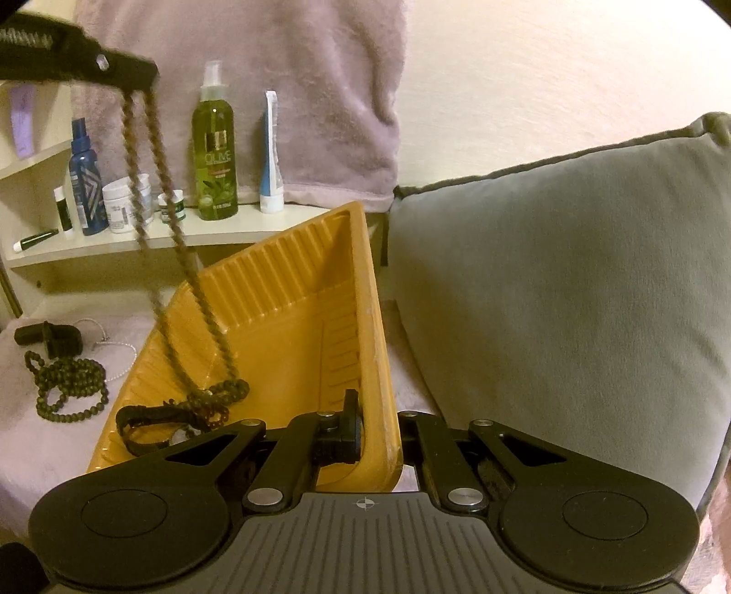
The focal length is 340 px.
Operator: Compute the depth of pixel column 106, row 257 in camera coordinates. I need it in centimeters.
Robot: I'd estimate 39.7 cm.
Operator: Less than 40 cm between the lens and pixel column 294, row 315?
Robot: yes
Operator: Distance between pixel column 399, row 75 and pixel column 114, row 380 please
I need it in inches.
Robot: Roughly 16.9 in in a straight line.
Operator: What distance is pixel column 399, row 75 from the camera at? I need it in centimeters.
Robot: 30.7 cm.
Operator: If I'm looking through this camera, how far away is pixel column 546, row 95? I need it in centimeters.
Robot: The camera is 36.1 cm from pixel column 546, row 95.
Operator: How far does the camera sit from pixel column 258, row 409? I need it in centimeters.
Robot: Close to 21.5 cm.
